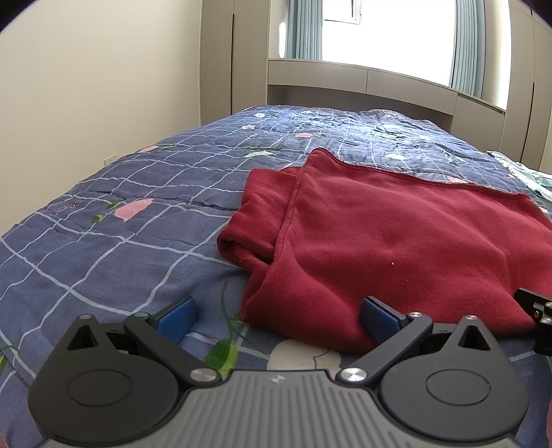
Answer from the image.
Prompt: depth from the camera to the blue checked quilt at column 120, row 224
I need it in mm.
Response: I'd estimate 220 mm.

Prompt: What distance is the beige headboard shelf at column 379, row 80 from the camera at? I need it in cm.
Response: Roughly 141.1 cm from the viewpoint.

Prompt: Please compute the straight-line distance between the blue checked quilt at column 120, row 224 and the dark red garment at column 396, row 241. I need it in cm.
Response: 25.1 cm

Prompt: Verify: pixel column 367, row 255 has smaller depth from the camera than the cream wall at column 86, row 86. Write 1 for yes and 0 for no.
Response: 1

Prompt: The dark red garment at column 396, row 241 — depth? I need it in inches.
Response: 7.3 in from the camera.

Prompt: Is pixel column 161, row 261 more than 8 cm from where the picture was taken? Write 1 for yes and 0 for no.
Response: 1

